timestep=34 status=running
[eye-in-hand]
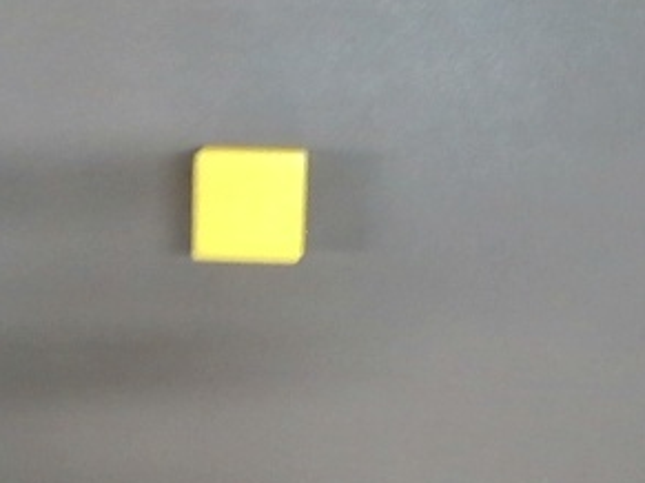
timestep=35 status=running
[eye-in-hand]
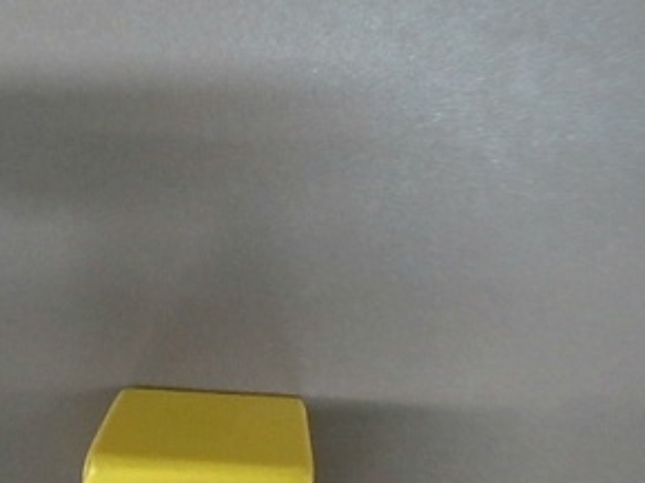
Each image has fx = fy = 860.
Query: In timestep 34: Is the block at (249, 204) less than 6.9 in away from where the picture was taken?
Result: nope
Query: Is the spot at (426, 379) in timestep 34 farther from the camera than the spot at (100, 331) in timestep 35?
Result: yep
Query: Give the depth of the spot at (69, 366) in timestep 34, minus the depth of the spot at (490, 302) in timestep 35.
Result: 8.3 in
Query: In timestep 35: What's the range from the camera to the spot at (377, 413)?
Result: 8.9 in
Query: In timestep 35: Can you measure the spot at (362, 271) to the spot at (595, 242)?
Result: 2.4 in
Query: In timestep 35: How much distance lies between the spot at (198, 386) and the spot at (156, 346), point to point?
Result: 0.6 in
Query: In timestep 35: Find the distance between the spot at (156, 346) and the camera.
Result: 8.7 in
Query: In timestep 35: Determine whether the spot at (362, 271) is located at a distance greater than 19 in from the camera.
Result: nope
